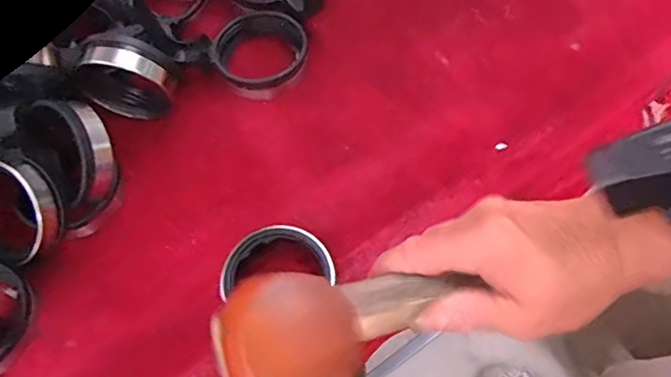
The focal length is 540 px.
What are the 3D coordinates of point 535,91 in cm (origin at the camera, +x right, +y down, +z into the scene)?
(15.0, -7.3, 40.8)

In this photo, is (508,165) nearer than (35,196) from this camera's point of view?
No

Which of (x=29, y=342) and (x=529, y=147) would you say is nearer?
(x=29, y=342)

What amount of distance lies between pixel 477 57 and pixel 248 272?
0.243 metres

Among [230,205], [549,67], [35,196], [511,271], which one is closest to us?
[511,271]

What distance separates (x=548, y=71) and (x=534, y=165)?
0.083 metres

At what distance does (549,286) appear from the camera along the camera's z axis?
0.836 ft

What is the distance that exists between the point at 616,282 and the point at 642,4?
301 mm

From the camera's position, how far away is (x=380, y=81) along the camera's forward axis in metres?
0.414

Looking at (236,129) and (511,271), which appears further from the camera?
(236,129)

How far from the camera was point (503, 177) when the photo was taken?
1.243 ft

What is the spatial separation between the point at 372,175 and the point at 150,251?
0.162m

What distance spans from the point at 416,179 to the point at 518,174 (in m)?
0.071

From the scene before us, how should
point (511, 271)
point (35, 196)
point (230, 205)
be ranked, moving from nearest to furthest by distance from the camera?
point (511, 271)
point (35, 196)
point (230, 205)

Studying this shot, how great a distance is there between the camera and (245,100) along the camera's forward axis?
1.368ft

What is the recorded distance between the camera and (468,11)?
0.448 meters

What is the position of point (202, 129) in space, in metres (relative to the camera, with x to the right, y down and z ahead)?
(-0.100, -0.045, 0.407)

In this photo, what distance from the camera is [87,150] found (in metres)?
0.335

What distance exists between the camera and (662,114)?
46.4 centimetres

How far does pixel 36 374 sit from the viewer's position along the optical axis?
0.333m

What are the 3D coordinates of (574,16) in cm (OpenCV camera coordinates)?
(19.2, -13.9, 43.6)

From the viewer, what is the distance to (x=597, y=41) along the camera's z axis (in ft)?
1.399

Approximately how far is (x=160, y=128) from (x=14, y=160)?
102 mm
